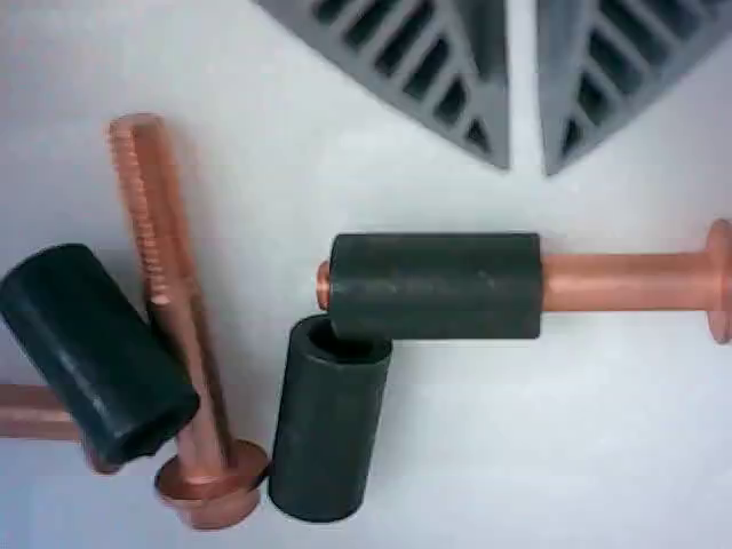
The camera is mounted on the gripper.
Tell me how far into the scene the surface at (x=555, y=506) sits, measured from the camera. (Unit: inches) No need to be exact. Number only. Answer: 6
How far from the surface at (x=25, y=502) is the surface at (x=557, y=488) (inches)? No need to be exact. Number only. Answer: 6
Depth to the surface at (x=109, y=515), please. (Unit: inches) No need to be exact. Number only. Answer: 6
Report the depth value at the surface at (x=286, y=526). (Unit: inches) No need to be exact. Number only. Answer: 6
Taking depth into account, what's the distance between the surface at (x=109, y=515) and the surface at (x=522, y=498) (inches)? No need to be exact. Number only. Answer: 5
